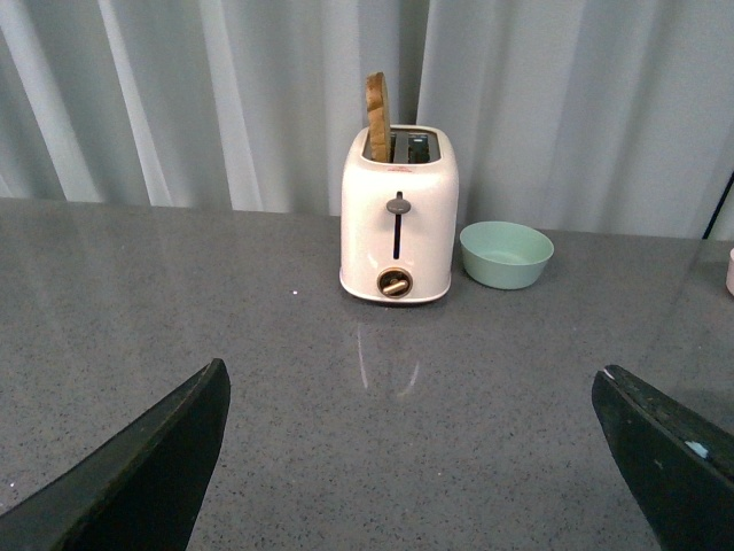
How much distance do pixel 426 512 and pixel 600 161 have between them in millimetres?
585

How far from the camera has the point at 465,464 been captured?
0.362m

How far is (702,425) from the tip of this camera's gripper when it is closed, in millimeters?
54

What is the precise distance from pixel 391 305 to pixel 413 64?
1.174 feet

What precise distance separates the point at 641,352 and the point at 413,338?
243 millimetres

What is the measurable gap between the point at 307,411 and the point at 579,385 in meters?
0.261

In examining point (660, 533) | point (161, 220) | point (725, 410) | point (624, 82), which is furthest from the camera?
point (161, 220)

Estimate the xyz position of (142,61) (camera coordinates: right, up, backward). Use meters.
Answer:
(-0.321, 0.316, -0.651)

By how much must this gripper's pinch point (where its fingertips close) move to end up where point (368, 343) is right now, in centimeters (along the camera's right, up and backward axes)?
(-0.7, -4.5, -38.8)

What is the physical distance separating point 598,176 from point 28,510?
773mm

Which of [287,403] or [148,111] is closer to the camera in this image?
[287,403]

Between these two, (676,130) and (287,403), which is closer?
(287,403)

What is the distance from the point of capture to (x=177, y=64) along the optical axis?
67.5 centimetres

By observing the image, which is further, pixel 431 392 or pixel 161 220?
pixel 161 220

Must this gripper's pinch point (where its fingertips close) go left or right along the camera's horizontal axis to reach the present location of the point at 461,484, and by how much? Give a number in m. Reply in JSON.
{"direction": "right", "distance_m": 0.063}

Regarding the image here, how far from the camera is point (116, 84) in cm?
69.0

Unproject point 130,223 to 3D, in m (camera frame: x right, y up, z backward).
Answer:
(-0.391, 0.097, -0.753)

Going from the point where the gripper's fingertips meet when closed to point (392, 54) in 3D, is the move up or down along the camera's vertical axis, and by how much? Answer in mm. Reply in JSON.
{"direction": "up", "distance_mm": 335}

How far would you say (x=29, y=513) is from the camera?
5.9cm

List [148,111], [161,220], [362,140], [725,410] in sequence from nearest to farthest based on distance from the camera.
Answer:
[725,410] → [362,140] → [148,111] → [161,220]

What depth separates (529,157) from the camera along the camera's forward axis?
0.682 metres

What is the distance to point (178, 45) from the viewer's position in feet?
2.164

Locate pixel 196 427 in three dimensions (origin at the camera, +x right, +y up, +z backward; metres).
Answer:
(-0.032, -0.027, -0.085)

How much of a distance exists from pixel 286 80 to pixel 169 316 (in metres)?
0.387

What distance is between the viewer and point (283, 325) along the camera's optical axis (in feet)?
1.693

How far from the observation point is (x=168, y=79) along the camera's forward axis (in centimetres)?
68.3

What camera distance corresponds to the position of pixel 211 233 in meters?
0.720
